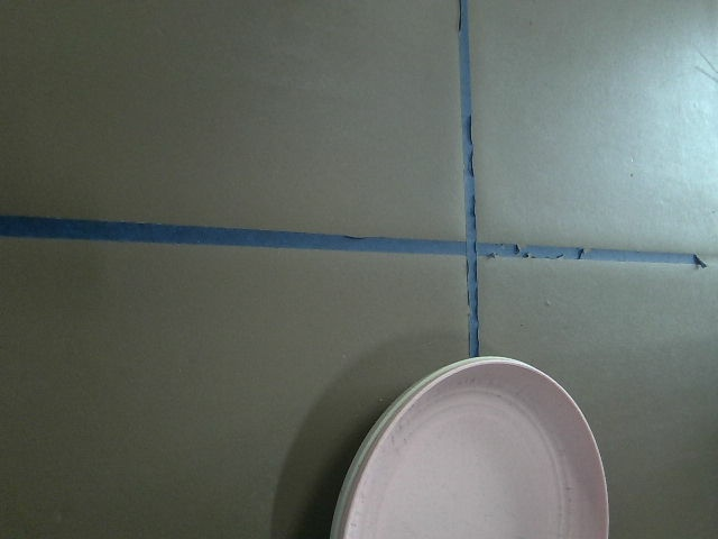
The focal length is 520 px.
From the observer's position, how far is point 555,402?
375 millimetres

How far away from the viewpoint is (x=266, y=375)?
0.993 feet

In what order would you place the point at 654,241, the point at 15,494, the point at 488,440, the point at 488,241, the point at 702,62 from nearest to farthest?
the point at 15,494, the point at 488,440, the point at 488,241, the point at 654,241, the point at 702,62

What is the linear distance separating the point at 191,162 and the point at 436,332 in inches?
7.73

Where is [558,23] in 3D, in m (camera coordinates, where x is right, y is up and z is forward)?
(0.172, 0.216, 0.450)

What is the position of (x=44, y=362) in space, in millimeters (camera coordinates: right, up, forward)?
(-150, -43, 248)

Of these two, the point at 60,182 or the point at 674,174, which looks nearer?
the point at 60,182

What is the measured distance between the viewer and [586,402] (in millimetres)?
444

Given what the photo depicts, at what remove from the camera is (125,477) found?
0.263 metres

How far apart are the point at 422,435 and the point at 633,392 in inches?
9.96

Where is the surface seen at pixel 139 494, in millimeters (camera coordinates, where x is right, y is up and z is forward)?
(-112, -113, 266)

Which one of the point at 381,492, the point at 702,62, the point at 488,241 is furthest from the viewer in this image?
the point at 702,62

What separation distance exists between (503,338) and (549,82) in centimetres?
22.1

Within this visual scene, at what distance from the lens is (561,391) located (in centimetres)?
37.2

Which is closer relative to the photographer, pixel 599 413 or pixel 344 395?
pixel 344 395

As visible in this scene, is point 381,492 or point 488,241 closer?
point 381,492

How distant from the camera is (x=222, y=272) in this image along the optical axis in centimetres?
29.3

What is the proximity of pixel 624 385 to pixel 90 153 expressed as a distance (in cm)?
45.9

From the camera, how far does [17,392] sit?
242 millimetres

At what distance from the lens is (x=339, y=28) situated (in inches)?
13.35

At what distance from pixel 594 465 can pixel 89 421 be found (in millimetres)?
344

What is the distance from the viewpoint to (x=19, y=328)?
0.244 metres

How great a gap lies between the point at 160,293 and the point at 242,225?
0.059 meters
